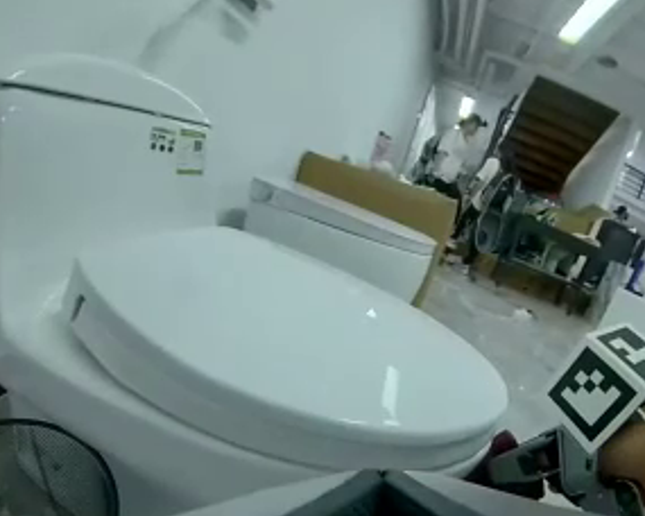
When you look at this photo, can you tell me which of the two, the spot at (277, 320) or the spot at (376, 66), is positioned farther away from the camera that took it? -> the spot at (376, 66)
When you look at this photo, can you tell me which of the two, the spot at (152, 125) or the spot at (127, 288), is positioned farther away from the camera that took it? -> the spot at (152, 125)
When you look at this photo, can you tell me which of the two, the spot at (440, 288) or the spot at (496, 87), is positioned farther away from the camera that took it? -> the spot at (496, 87)
